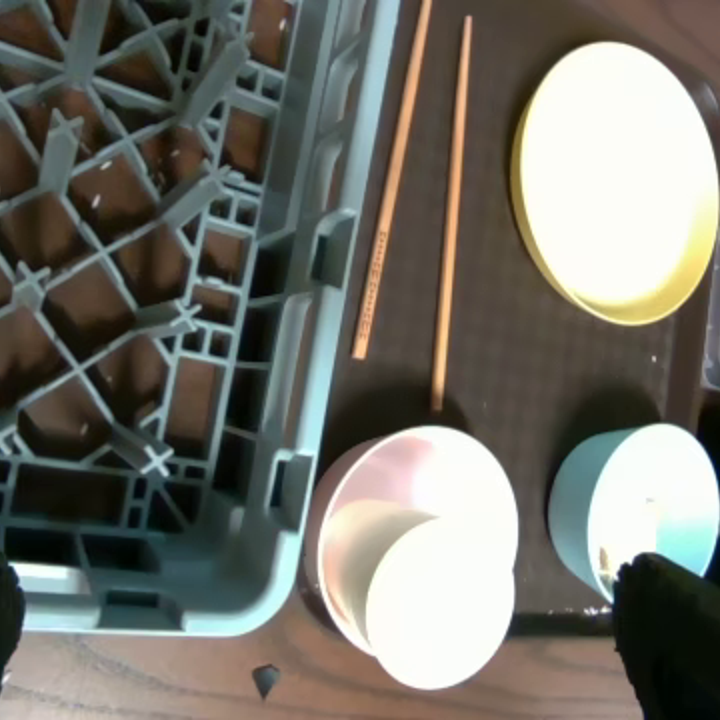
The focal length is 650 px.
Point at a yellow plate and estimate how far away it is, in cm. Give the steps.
Pixel: (613, 147)
Endpoints: (604, 42), (624, 323)
Span in the image = √((624 − 604)² + (323 − 42)²) = 282 px
Actual span ≈ 18.3 cm
Distance from the camera = focal length × actual span ÷ span in the image = 650 × 18.3 ÷ 282 = 42.2 cm
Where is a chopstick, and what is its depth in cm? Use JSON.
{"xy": [467, 43], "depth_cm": 39.1}
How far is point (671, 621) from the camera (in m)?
0.08
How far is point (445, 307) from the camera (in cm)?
38.6
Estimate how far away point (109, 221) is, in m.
0.31
